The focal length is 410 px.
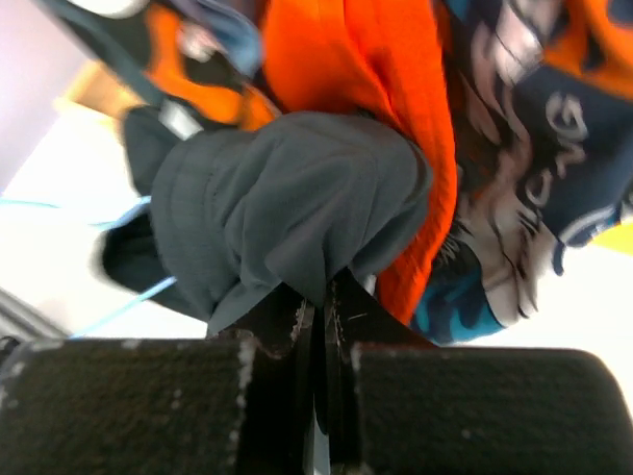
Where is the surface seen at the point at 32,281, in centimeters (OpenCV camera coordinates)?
(-38.4, 6.0, 54.1)

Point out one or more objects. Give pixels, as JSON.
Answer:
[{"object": "dark shorts", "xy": [285, 216]}]

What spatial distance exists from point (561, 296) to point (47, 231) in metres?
0.665

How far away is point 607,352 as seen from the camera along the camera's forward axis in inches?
15.36

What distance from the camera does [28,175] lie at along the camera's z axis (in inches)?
24.13

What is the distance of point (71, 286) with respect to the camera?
53.0cm

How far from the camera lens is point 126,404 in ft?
0.100

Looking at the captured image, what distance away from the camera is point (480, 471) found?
0.089ft

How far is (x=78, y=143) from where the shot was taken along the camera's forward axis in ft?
2.043

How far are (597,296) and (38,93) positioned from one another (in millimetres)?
778

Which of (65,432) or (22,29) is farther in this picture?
(22,29)

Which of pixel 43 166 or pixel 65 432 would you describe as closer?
pixel 65 432

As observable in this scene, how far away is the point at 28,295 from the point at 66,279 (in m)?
0.054

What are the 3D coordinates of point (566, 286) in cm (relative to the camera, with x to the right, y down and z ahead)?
(26.7, 5.2, 42.0)

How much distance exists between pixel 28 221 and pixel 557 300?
69.9 cm

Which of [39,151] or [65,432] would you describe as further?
[39,151]

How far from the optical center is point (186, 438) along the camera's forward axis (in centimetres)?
2.9

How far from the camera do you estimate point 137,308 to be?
0.504 meters
